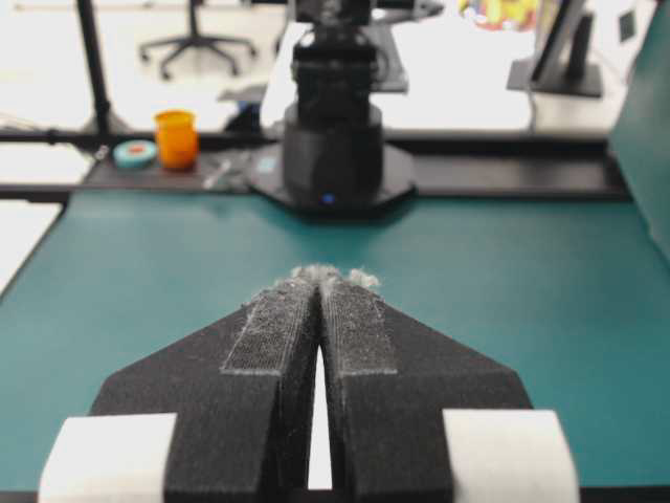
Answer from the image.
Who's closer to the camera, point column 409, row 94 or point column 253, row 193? point column 253, row 193
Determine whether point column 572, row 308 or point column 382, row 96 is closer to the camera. point column 572, row 308
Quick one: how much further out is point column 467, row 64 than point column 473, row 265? 27 in
